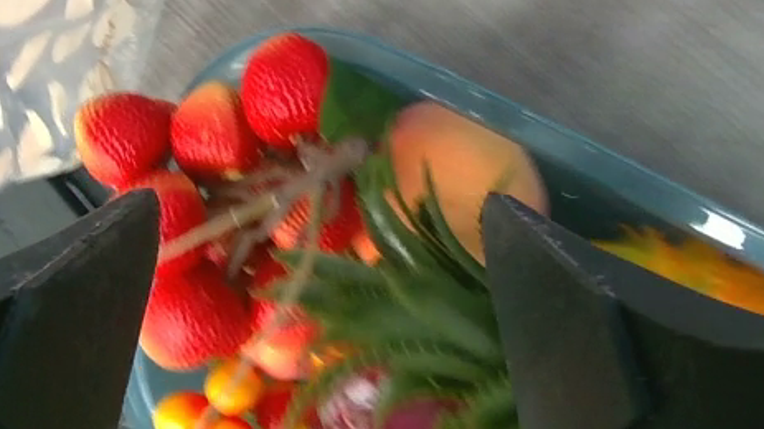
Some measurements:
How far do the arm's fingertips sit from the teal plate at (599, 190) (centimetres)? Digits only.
10.7

